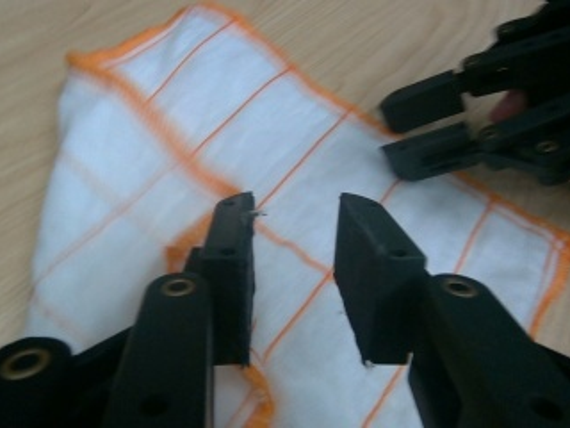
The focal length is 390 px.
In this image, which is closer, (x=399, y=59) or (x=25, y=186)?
(x=25, y=186)

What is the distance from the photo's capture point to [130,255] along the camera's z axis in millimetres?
161

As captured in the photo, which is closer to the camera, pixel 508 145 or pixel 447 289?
pixel 447 289

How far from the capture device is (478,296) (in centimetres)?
6.9

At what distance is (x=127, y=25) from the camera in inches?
9.27

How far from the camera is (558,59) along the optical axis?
182 mm

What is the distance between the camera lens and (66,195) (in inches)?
6.67

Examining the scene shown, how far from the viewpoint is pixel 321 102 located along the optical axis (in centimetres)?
22.9

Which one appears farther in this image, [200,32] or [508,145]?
[200,32]

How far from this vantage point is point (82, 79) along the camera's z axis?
0.679 ft

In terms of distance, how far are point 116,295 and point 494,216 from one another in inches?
7.37

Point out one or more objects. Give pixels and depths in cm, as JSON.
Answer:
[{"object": "cloth", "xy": [148, 161], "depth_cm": 18.7}]

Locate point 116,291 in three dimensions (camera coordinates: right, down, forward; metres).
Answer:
(-0.068, 0.031, 0.152)

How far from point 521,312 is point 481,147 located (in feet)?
0.254

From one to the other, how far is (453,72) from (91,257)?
0.632 ft

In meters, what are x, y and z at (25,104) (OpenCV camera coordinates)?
(-0.135, -0.057, 0.191)

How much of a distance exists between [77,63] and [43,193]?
0.289 feet

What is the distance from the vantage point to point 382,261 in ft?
0.243
